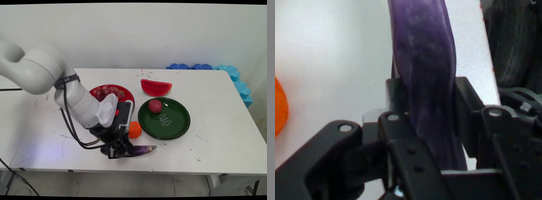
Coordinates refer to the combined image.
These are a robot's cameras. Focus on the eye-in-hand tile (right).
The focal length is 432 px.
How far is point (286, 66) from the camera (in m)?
0.276
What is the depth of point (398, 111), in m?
0.158
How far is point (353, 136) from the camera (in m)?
0.142
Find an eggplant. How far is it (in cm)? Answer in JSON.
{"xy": [419, 32], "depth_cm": 18.7}
